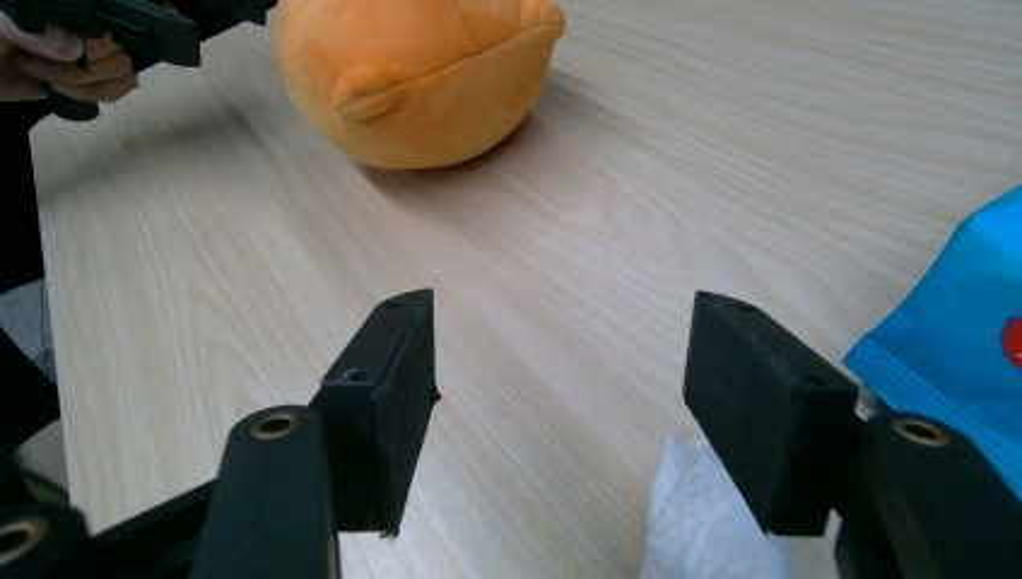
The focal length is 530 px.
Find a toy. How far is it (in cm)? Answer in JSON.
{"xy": [413, 75], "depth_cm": 21.3}
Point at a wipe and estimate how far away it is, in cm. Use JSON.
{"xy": [938, 358], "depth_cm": 12.8}
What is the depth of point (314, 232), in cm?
27.3
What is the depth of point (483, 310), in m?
0.215
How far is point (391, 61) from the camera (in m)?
0.211
